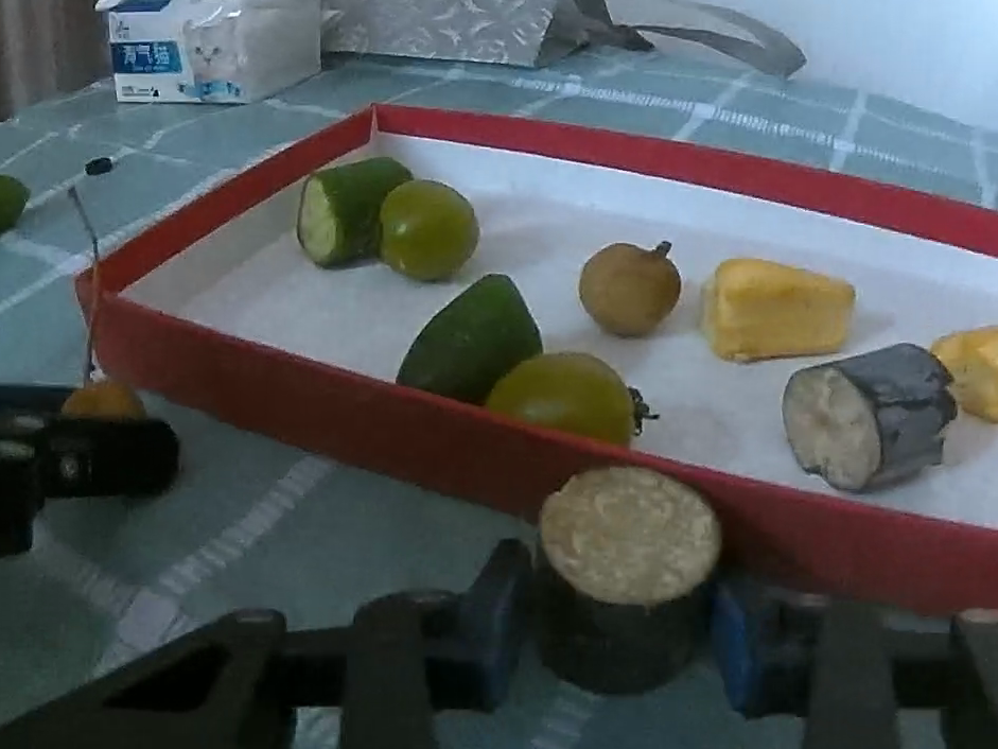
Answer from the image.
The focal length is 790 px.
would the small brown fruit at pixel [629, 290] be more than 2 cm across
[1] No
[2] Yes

2

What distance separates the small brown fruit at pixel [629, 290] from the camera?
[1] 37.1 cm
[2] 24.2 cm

2

